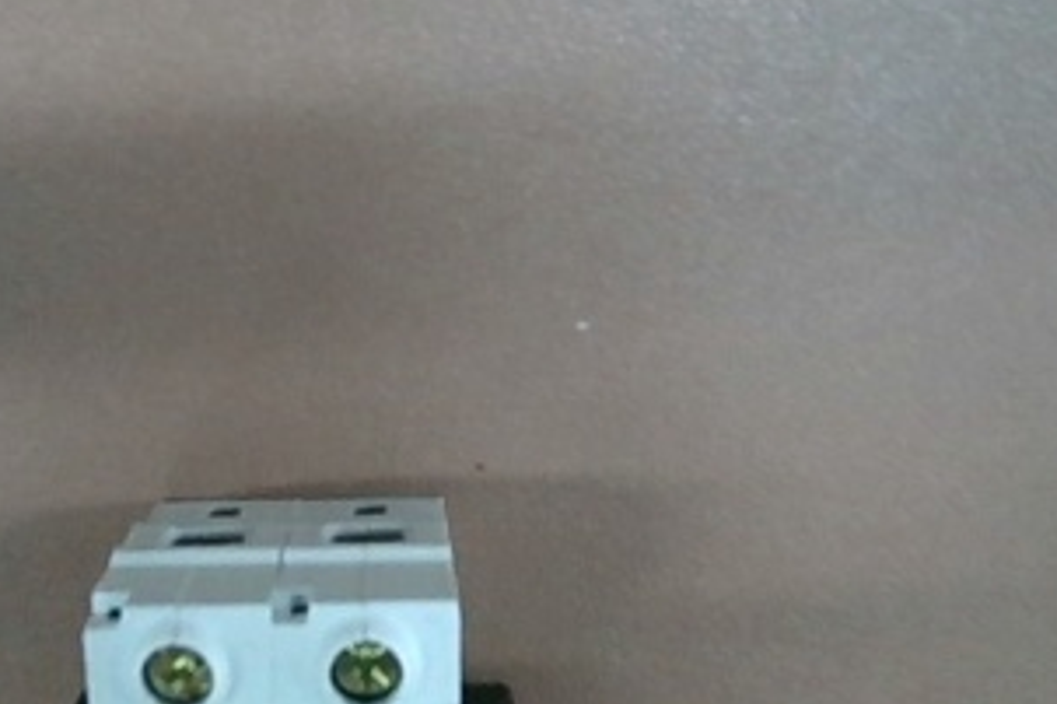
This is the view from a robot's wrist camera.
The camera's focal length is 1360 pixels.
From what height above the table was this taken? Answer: It's 16.4 centimeters up.
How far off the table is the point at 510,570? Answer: Its height is 0.0 centimeters.
